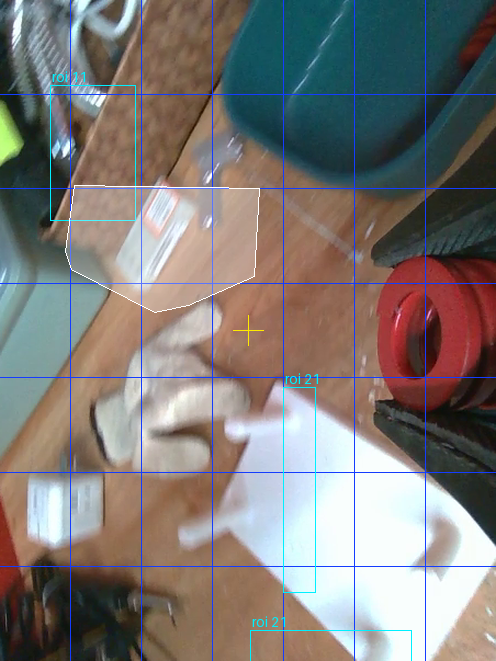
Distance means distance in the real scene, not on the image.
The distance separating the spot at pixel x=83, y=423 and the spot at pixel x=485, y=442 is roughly 468 mm.
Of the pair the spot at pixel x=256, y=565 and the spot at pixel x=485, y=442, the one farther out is the spot at pixel x=256, y=565.
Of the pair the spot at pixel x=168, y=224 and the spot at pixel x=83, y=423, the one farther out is the spot at pixel x=83, y=423.
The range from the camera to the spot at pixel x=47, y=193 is 360 mm.
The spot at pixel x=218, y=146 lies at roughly 350 mm from the camera.
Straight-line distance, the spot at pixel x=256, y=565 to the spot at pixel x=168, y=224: 290 mm.
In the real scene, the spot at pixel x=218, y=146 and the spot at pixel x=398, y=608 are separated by 349 mm, point to point.
